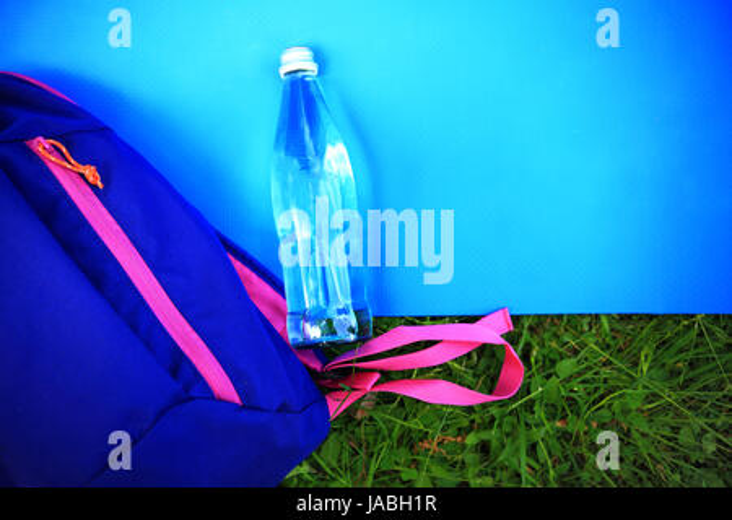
Q: What's your best estimate of how long the plastic water bottle at pixel (314, 213) is? Roughly is fine.
A: 23 centimetres
Q: The plastic water bottle at pixel (314, 213) is how far from the pink webbing strap at pixel (392, 340)? Roughly is fine.
A: 12 centimetres
Q: Which would measure longer end to end, the pink zipper at pixel (137, 273) or the orange zipper pull?
A: the pink zipper
